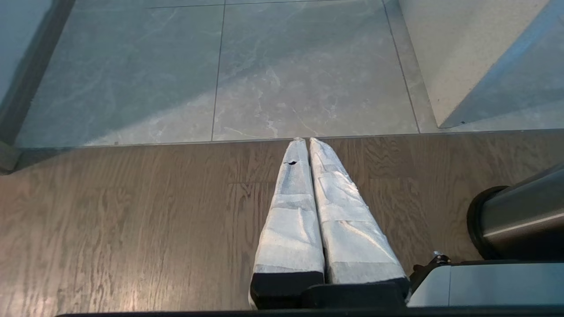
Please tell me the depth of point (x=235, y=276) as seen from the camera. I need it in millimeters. It's about 687 millimeters away.
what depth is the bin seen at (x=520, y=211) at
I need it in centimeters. That's 58.1 centimeters.
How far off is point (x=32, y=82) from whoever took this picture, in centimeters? 92.9 centimeters from the camera.
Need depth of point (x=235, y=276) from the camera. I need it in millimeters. Close to 688 millimeters.
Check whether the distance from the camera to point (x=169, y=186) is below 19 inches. No.
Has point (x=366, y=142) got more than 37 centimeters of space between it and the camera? Yes.
